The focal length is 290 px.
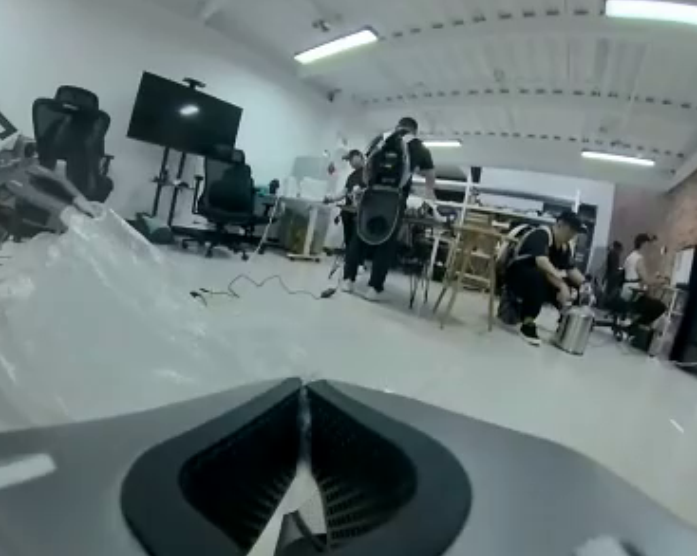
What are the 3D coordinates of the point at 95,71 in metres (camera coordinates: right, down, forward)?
(-2.558, -2.102, 1.801)

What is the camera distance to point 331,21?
2598 mm

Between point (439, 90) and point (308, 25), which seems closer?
point (308, 25)

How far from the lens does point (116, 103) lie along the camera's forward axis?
6.905ft

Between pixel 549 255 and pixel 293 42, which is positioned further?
pixel 293 42

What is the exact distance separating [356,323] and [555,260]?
1.896 meters

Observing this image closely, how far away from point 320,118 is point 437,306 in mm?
3715

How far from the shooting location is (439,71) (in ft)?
10.800

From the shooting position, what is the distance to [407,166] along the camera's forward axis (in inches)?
81.96

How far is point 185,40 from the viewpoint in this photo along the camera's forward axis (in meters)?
2.391

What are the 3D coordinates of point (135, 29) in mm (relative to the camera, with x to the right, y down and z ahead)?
(-2269, -2711, 1915)

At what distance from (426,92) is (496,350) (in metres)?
4.016

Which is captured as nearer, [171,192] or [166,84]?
[166,84]

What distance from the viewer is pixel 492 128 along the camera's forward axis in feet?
15.112

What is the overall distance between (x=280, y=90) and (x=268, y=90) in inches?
8.33

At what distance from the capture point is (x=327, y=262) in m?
3.863

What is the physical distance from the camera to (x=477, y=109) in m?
4.101

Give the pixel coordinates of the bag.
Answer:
[94, 306]
